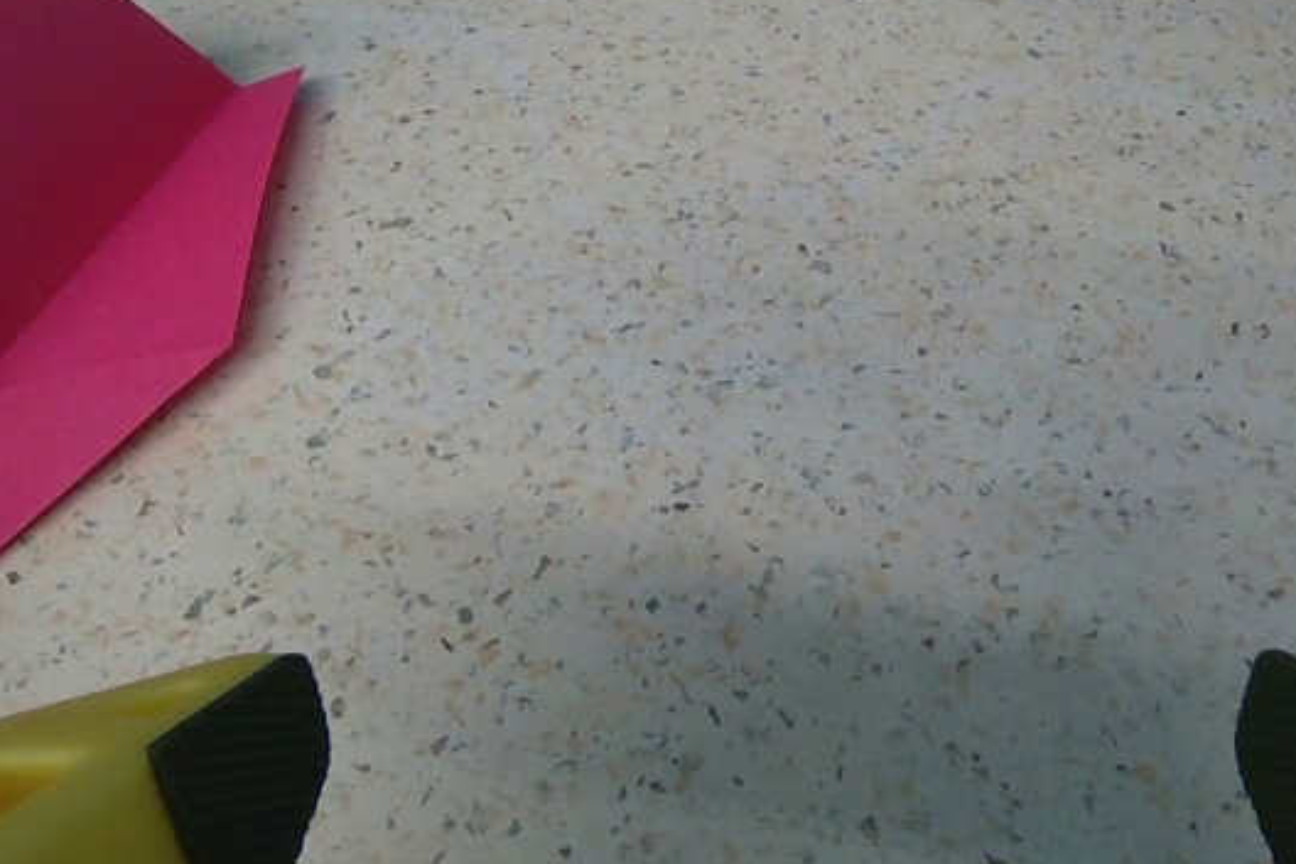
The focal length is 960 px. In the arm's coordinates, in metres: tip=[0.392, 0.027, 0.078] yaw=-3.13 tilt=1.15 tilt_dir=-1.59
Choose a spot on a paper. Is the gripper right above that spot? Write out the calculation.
Paper: pixel (121, 153)
Where the gripper would land: (760, 862)
Error right in the picture ≈ -0.148 m
Error up in the picture ≈ 0.145 m
Picture right, in the arm's axes = (cos(yaw), sin(yaw)) = (cos(-3.13), sin(-3.13)) = (-1.000, -0.012)
Picture up, in the arm's axes = (-sin(yaw), cos(yaw)) = (0.012, -1.000)
Move = error right × picture right + error up × picture up = -0.148 × (-1.000, -0.012) + 0.145 × (0.012, -1.000) = (0.150, -0.143) m
Goal = tip + move = (0.392, 0.027) + (0.150, -0.143) = (0.542, -0.116) m
Length of the move = √(0.150² + (-0.143)²) = 0.207 m
Lined up (within 0.02 m)? 0.207 ≥ 0.02, so no
